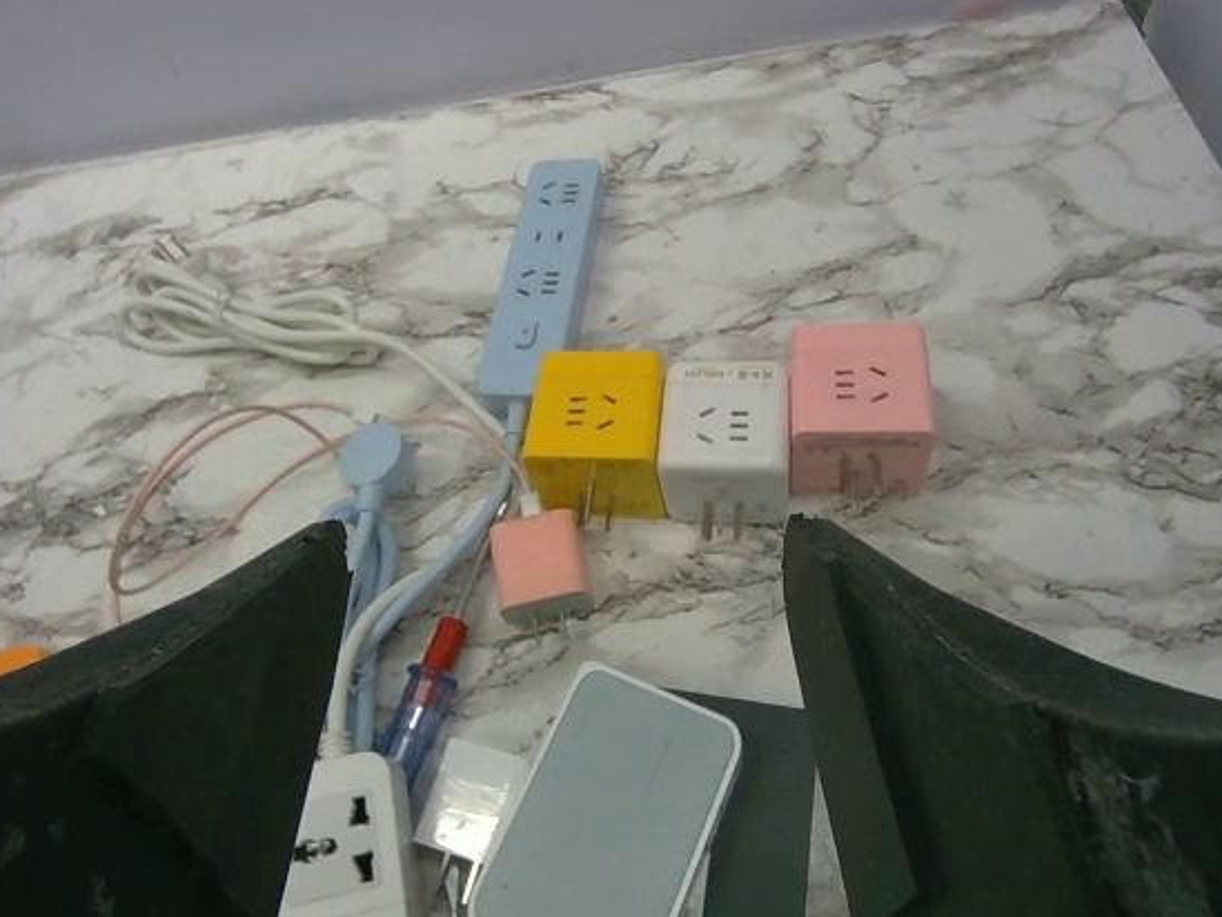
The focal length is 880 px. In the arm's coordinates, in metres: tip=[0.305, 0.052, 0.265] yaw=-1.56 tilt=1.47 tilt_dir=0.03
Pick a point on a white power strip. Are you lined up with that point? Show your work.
White power strip: pixel (352, 891)
Where the gripper would land, going straight down: (687, 797)
Error right in the picture ≈ -0.123 m
Error up in the picture ≈ -0.028 m
Picture right, in the arm's axes = (cos(yaw), sin(yaw)) = (cos(-1.56), sin(-1.56)) = (0.011, -1.000)
Picture up, in the arm's axes = (-sin(yaw), cos(yaw)) = (1.000, 0.011)
Move = error right · picture right + error up · picture up = -0.123 · (0.011, -1.000) + (-0.028) · (1.000, 0.011) = (-0.029, 0.123) m
New position = tip + move = (0.305, 0.052) + (-0.029, 0.123) = (0.276, 0.175) m
Distance to move = √((-0.029)² + 0.123²) = 0.126 m
Lined up (within 0.02 m)? 0.126 ≥ 0.02, so no
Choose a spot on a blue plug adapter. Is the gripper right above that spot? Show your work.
Blue plug adapter: pixel (559, 223)
Where the gripper would land, going straight down: (687, 797)
Error right in the picture ≈ -0.057 m
Error up in the picture ≈ 0.317 m
Picture right, in the arm's axes = (cos(yaw), sin(yaw)) = (cos(-1.56), sin(-1.56)) = (0.011, -1.000)
Picture up, in the arm's axes = (-sin(yaw), cos(yaw)) = (1.000, 0.011)
Move = error right · picture right + error up · picture up = -0.057 · (0.011, -1.000) + 0.317 · (1.000, 0.011) = (0.316, 0.060) m
New position = tip + move = (0.305, 0.052) + (0.316, 0.060) = (0.621, 0.112) m
Distance to move = √(0.316² + 0.060²) = 0.322 m
Lined up (within 0.02 m)? 0.322 ≥ 0.02, so no
